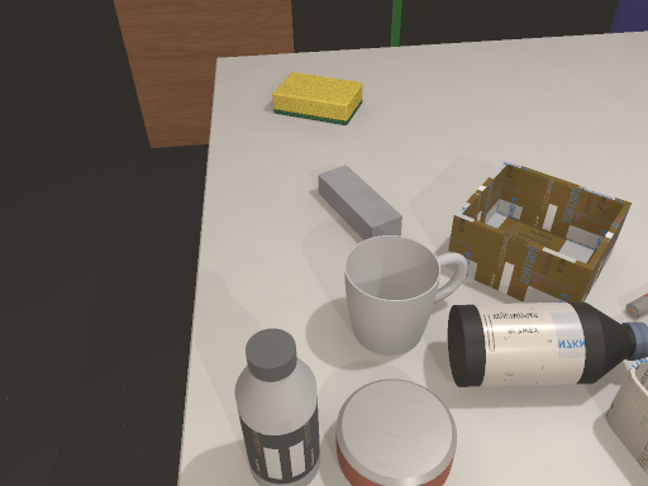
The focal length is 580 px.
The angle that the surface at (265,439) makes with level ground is 90°.
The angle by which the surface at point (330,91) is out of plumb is 90°.
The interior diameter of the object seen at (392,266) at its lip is 7.5 centimetres.
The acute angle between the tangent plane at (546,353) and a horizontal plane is 52°.
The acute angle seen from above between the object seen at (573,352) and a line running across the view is 1°.
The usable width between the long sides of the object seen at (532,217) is 10.1 centimetres.
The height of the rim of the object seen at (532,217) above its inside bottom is 6.1 centimetres.
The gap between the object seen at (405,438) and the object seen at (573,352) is 2.6 centimetres.
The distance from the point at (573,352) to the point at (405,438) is 14.3 centimetres.
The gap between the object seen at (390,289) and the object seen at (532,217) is 3.3 centimetres.
